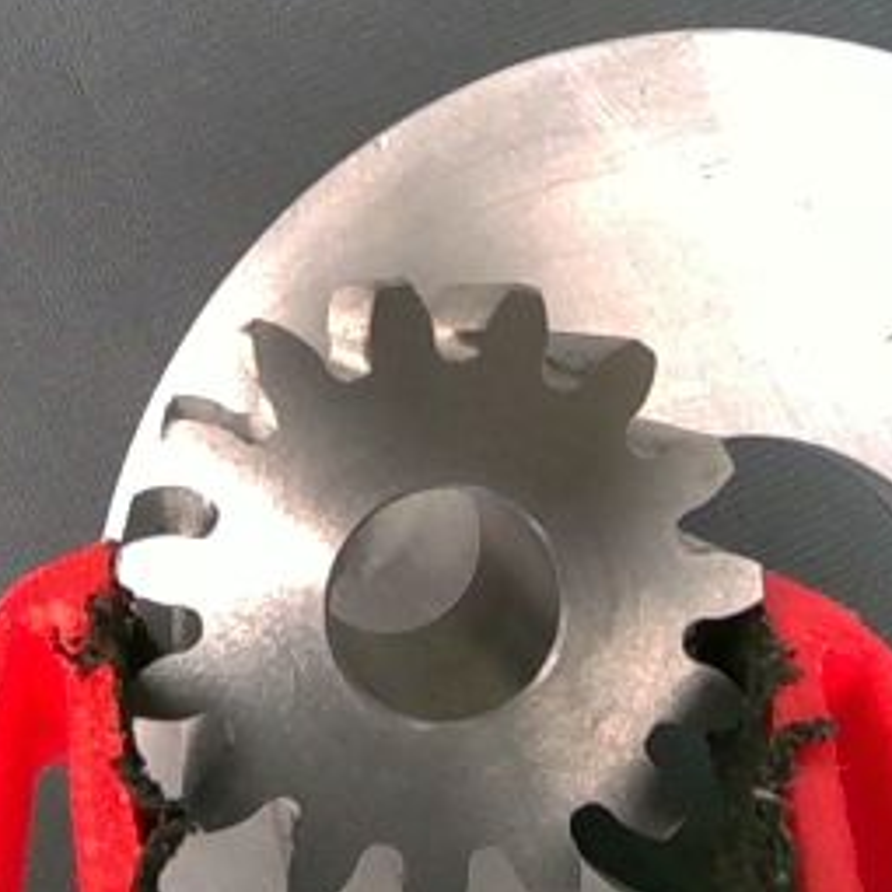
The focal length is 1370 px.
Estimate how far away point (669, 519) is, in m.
0.09
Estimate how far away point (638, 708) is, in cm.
8.5
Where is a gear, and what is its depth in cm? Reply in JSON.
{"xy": [446, 736], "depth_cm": 8.4}
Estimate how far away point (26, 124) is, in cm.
14.2
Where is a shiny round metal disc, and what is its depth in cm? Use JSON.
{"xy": [848, 246], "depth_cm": 13.4}
